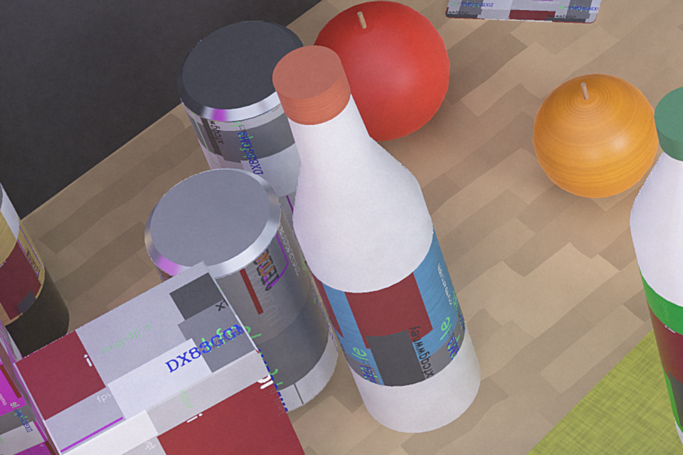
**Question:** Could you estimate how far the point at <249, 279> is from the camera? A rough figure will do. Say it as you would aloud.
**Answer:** one hundred eleven centimetres

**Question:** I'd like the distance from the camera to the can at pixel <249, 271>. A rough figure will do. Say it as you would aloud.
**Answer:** one hundred eleven centimetres

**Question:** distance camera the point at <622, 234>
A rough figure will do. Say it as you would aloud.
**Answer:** one hundred twenty-two centimetres

